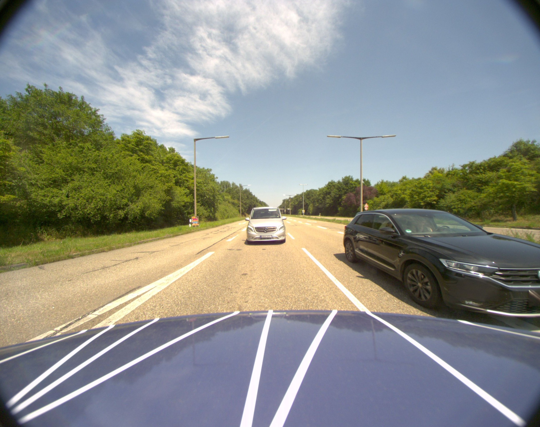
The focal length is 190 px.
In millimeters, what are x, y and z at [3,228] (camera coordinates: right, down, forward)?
(-14389, 683, 10189)

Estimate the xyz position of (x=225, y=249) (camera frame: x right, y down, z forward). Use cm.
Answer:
(-206, 154, 861)

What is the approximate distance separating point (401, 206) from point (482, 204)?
44.8 feet

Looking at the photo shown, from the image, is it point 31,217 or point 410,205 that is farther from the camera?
point 410,205

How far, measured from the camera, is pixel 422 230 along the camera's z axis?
14.1ft

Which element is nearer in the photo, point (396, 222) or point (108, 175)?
point (396, 222)

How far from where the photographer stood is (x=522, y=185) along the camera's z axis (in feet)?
59.0

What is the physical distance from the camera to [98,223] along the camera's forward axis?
14.4 metres

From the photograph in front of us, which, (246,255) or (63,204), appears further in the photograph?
(63,204)

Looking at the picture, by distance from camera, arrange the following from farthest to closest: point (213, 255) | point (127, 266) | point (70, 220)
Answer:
1. point (70, 220)
2. point (213, 255)
3. point (127, 266)

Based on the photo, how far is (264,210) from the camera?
10.3 meters

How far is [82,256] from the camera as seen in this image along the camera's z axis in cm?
732

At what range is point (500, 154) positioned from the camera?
88.2ft

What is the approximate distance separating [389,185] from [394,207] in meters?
19.8

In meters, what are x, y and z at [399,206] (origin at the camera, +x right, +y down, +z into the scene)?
(24.72, -1.80, 36.54)

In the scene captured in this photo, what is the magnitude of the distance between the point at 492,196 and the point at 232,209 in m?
56.9

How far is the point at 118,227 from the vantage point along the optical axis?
54.2 feet

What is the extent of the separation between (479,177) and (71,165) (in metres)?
42.2

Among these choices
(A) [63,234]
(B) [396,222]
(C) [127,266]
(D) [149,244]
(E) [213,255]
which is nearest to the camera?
(B) [396,222]

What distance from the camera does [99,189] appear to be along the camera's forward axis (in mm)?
12924

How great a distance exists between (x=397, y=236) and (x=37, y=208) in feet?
58.5

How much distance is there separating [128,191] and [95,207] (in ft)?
8.03

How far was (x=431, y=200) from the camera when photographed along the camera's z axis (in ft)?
90.8
